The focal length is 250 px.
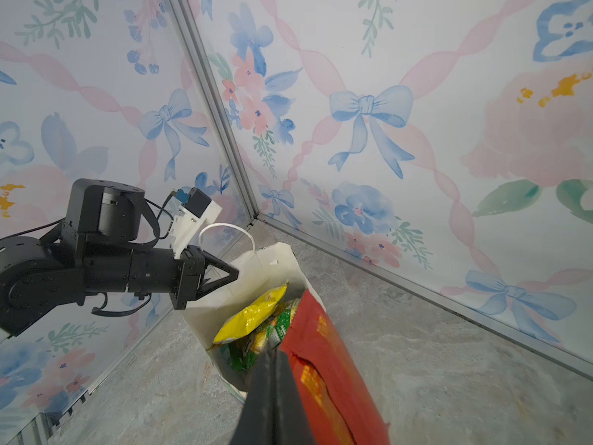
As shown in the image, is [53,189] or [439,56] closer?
[439,56]

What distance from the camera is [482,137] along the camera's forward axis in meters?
0.38

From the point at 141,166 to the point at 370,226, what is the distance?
55.2 centimetres

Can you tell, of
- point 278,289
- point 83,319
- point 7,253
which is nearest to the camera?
point 7,253

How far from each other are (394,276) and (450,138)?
13.49 inches

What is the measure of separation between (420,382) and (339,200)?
37.5 cm

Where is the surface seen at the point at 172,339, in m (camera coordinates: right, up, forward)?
(-0.315, -0.276, 0.601)

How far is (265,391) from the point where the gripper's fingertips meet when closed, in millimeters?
24

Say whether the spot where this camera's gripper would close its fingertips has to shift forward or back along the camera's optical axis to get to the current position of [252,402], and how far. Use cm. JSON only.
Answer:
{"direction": "back", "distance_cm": 2.7}

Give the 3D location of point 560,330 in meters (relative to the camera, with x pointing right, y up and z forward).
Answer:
(0.460, -0.178, 0.485)

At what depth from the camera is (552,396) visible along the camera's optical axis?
0.45 metres

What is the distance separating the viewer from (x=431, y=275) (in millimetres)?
586

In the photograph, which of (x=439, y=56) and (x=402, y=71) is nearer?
(x=439, y=56)

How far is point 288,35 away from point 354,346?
0.58 meters

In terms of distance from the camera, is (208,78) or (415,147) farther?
(208,78)

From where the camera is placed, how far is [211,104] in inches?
25.06

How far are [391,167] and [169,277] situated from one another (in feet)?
1.37

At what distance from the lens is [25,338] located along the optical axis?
0.46 meters

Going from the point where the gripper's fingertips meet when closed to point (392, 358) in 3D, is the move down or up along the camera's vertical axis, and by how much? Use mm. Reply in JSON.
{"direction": "down", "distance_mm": 200}

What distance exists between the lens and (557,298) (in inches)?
17.89

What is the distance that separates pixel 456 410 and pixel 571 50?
1.606 feet

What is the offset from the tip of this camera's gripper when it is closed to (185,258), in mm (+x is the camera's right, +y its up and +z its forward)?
(-136, 6, 219)

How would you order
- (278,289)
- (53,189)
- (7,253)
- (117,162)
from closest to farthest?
(7,253) → (278,289) → (53,189) → (117,162)

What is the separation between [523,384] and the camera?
18.21 inches

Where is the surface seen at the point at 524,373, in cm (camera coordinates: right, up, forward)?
(39.2, -24.5, 47.2)

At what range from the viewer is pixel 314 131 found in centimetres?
53.6

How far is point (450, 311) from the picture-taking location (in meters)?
0.57
